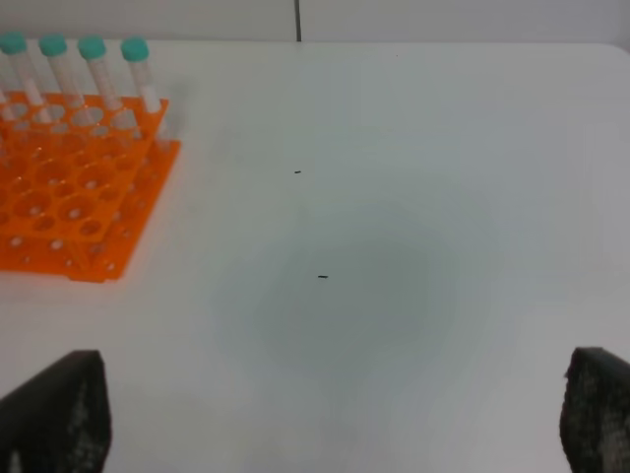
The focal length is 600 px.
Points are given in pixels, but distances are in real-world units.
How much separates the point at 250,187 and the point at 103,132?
13.7cm

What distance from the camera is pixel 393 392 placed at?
16.04 inches

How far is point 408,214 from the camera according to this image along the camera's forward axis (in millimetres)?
518

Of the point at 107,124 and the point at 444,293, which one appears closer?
the point at 444,293

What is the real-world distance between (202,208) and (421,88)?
0.274 meters

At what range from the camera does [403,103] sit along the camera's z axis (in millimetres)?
622

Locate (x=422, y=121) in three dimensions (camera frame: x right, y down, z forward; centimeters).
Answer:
(10.6, -11.6, 60.3)

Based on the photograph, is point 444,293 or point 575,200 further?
point 575,200

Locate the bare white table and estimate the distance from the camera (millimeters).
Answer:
(394, 247), 493 millimeters

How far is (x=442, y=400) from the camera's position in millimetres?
403

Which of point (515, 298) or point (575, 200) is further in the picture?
point (575, 200)

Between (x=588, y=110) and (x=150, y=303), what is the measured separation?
46.1cm

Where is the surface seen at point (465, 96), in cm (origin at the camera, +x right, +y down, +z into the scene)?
(15.4, -14.7, 62.9)

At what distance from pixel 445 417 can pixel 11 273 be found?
0.354m

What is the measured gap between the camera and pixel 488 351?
1.401 feet

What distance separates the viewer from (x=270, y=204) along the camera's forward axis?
53.0cm

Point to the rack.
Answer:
[69,207]

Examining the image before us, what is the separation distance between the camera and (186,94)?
0.644 meters

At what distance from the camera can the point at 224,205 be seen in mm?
531
